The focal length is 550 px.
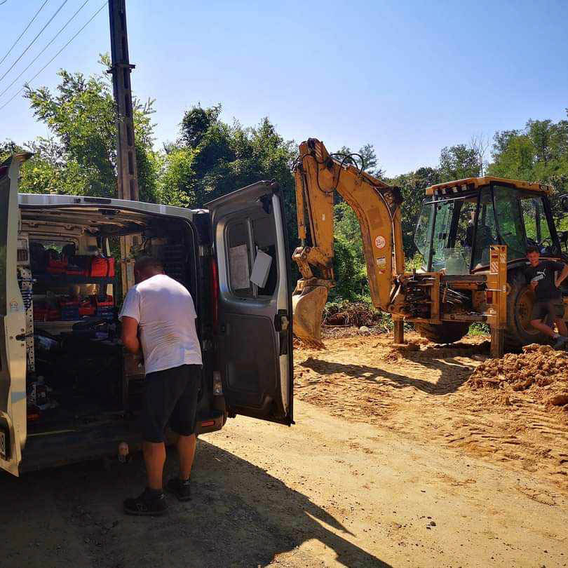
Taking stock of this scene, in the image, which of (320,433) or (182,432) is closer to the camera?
(182,432)

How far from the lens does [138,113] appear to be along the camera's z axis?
16609 millimetres

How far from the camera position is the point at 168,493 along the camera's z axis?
13.7ft

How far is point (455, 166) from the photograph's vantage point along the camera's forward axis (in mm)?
37219

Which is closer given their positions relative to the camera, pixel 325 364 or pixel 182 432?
pixel 182 432

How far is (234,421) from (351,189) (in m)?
5.16

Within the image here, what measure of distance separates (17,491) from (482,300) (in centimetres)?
769

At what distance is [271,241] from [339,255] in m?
15.8

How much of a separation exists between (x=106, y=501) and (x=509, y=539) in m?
2.81

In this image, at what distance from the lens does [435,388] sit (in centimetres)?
770

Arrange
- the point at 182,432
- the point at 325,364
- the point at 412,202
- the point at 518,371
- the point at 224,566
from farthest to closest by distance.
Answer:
the point at 412,202 > the point at 325,364 > the point at 518,371 > the point at 182,432 > the point at 224,566

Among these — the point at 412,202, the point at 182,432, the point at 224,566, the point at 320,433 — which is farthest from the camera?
the point at 412,202

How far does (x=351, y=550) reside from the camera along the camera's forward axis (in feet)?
11.1

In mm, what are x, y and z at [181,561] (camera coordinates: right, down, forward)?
(-594, 1616, 3193)

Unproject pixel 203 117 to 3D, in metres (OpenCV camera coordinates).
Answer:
(-4.36, -9.04, 29.77)

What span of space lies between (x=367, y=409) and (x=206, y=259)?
3335mm

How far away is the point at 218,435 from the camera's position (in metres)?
5.66

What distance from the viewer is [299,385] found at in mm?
8109

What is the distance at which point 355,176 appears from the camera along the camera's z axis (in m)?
9.71

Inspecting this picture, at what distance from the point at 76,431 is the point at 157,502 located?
79 centimetres

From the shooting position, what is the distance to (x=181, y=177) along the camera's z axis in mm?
18594

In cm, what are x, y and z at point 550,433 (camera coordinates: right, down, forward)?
(275, 154, 566)

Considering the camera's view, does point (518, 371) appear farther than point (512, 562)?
Yes
